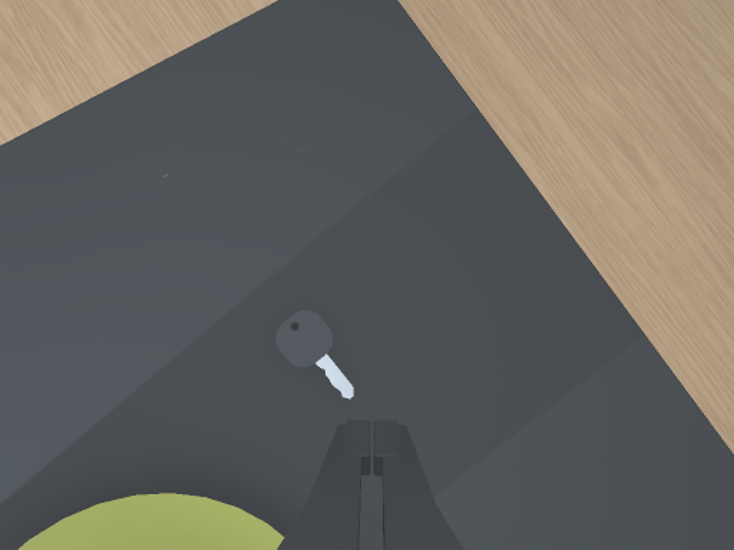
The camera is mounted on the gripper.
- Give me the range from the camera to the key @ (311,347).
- 22.6 cm
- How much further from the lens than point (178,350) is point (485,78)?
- 110.7 cm
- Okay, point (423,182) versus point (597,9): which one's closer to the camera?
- point (423,182)
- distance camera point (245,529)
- 19.9 cm
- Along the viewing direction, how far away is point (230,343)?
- 22.6 cm
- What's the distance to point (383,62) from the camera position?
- 25.9 cm
